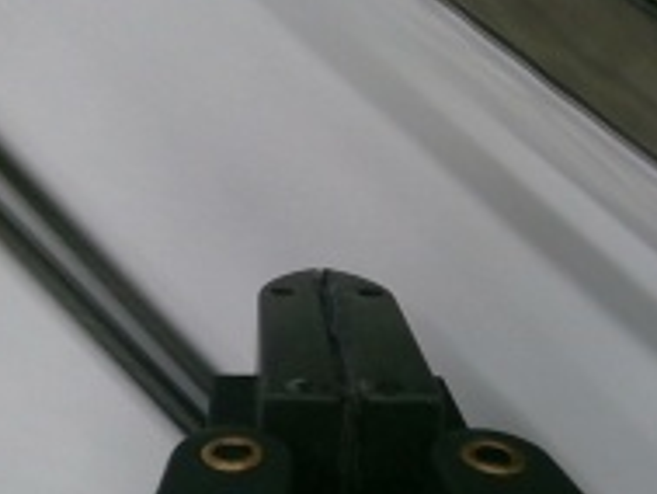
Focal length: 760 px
Is the surface at [401, 57] nearer to the camera than the surface at [519, 335], or the other way round? Reply in plain English. Looks like the surface at [519, 335].
Depth to the surface at [387, 206], please. Use centimeters. Reply in plain English. It's about 15.1 cm away.
What's the distance between the surface at [387, 206] and the surface at [199, 175], in centimeters? Reply in plain English. About 3.8 cm.
Estimate the camera's range to the surface at [408, 220]. Use centimeters. Reply in plain English. Roughly 15.0 cm.
distance from the surface at [401, 57] to the surface at [408, 220], in centimeters? Reply in plain English. Somewhere around 4.0 cm.
Give me the depth of the surface at [359, 99]. Use centimeters. Reply in plain English. Depth: 16.2 cm.
how far away is the surface at [345, 179] from the camera in this shot
Use centimeters. Reply in plain English. Somewhere near 15.4 cm.
